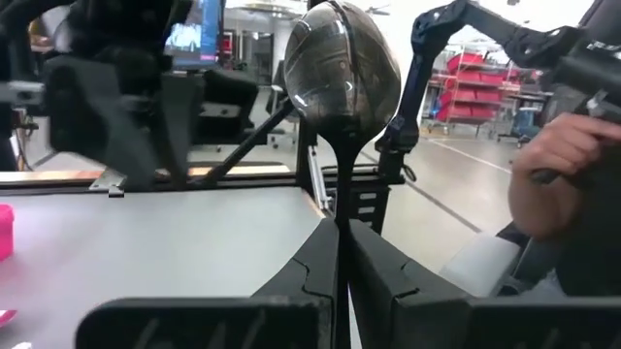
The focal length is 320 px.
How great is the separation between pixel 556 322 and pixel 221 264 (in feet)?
1.51

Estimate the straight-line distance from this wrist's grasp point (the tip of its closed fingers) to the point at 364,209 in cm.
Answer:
73.7

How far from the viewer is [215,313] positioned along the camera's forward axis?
0.04 m

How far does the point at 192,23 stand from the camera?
1.25 metres

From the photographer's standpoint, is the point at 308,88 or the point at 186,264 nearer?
the point at 308,88

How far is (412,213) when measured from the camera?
272.6 centimetres

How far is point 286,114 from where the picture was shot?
708 mm

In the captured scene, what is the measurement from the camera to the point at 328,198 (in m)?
0.70

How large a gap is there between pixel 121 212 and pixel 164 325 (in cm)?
62.4

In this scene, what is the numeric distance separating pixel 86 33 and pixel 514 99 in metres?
5.99

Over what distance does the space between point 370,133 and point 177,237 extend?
48.6 centimetres

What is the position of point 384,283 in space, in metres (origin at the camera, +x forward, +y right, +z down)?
(0.064, 0.015, 0.022)

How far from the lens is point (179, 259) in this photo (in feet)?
1.50

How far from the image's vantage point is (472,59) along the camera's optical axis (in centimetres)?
490.3

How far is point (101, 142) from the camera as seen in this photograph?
0.17m

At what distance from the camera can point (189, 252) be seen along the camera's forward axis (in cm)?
47.4

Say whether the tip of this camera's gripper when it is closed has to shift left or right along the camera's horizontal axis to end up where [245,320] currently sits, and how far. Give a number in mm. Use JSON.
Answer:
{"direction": "left", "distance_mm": 18}

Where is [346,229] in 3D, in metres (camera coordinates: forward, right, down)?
(0.097, 0.010, 0.016)

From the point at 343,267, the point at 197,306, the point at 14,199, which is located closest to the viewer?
the point at 197,306

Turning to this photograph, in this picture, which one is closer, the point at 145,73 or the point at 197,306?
the point at 197,306

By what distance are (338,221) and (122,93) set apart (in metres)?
0.17

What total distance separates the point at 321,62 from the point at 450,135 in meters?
5.80

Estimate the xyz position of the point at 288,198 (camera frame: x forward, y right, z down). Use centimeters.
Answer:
(68.8, -5.4, 4.5)

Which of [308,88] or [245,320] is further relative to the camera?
[308,88]

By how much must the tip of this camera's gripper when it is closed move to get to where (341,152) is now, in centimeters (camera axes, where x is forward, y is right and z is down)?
(-1.1, -0.1, -2.7)

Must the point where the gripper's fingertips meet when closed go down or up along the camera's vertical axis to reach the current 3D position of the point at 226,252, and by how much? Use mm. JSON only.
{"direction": "down", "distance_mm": 96}

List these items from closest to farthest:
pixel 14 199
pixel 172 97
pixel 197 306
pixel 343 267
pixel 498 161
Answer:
1. pixel 197 306
2. pixel 343 267
3. pixel 172 97
4. pixel 14 199
5. pixel 498 161
